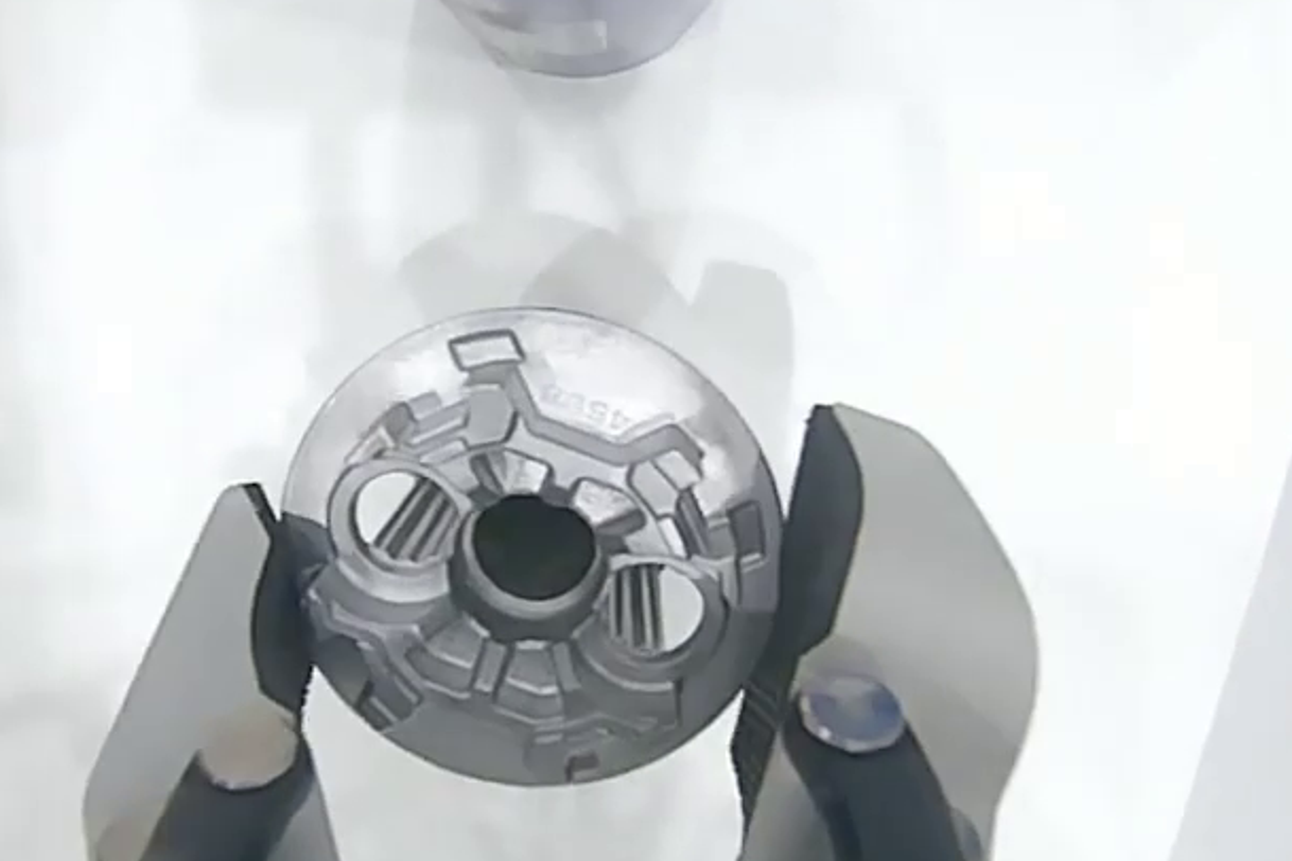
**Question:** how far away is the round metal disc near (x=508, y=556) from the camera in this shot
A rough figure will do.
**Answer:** 4 in

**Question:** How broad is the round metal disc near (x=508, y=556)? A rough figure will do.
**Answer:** 2 in

